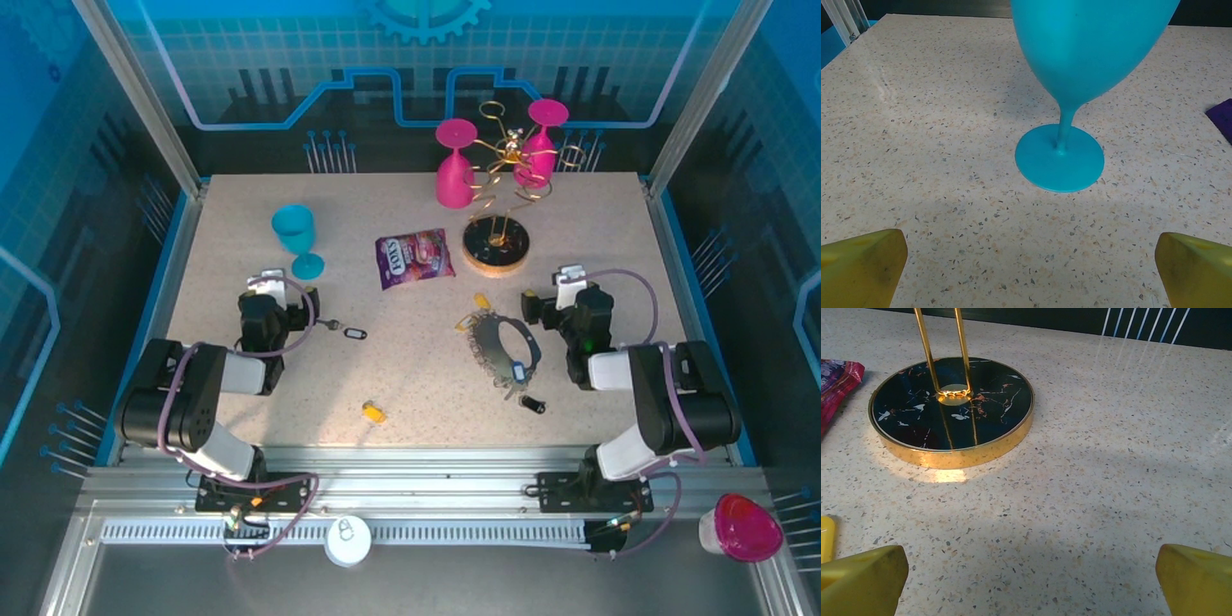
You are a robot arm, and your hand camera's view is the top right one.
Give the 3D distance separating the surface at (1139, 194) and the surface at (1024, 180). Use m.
0.090
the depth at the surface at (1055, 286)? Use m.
0.148
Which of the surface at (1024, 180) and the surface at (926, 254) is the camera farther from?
surface at (1024, 180)
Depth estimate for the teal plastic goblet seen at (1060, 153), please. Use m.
0.211
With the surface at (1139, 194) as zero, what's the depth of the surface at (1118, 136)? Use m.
0.041
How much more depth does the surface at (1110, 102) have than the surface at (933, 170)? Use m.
0.062
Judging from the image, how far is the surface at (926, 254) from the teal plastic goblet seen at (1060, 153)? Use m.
0.124
